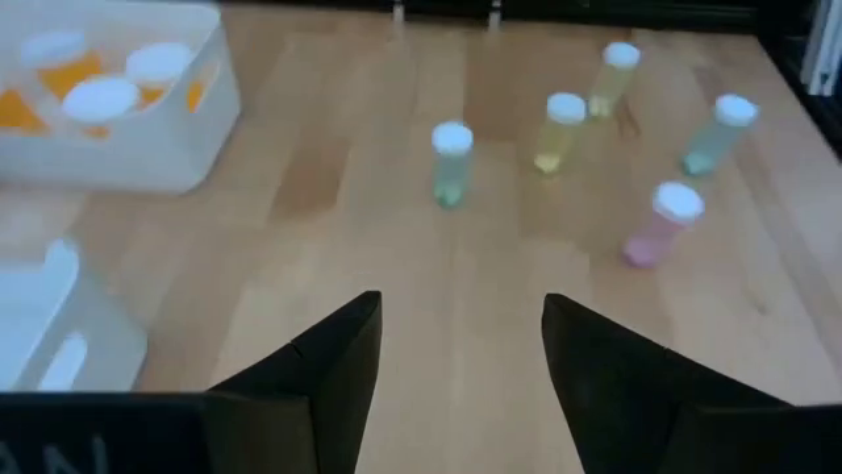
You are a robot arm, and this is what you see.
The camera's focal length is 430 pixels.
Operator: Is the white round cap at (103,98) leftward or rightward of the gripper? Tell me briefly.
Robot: From what I can see, left.
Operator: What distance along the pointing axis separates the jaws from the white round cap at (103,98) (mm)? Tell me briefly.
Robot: 201 millimeters in the pointing direction.
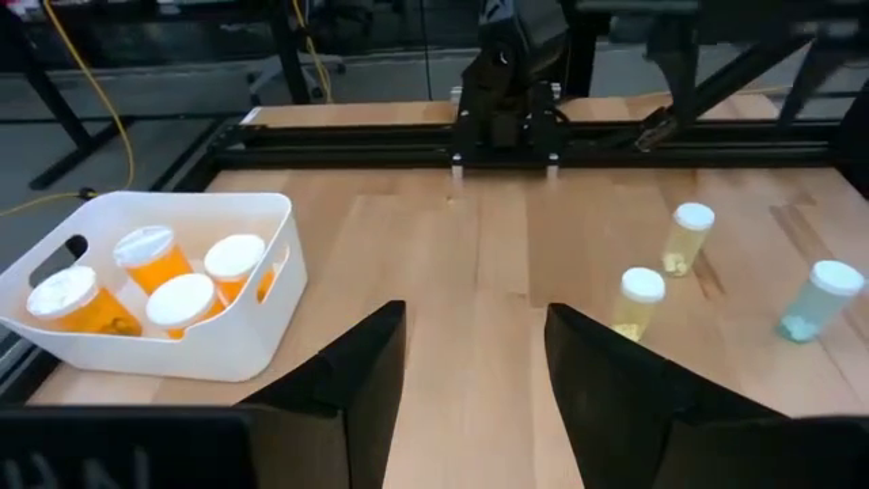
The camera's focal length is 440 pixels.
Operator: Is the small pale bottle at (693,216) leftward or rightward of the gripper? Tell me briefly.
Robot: From what I can see, right.
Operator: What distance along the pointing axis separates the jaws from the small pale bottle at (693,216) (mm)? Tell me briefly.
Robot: 230 millimeters in the pointing direction.
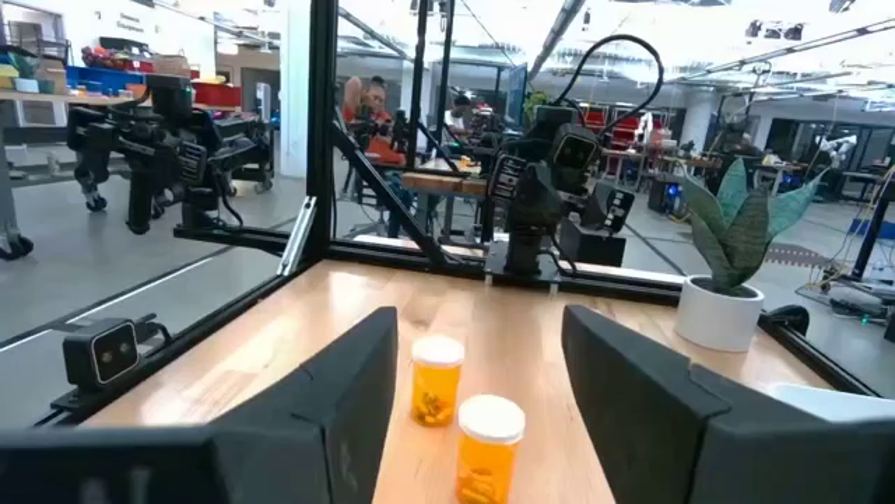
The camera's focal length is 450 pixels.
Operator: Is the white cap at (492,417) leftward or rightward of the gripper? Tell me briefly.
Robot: From what I can see, right.
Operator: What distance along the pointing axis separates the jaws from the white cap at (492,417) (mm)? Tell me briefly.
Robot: 148 millimeters in the pointing direction.
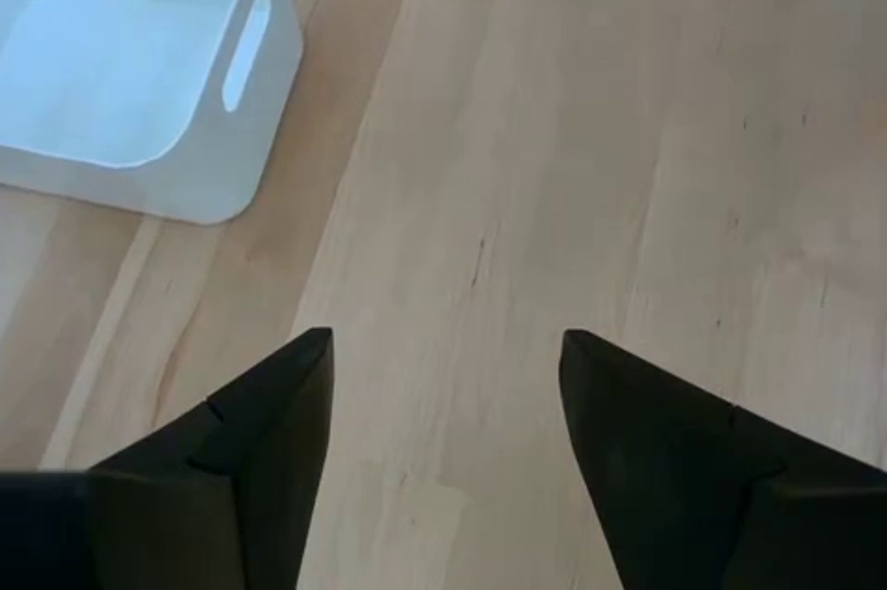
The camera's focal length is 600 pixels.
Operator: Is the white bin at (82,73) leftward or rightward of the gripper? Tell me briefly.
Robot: From what I can see, left.
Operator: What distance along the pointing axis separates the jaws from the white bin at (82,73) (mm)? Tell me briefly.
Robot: 251 millimeters in the pointing direction.
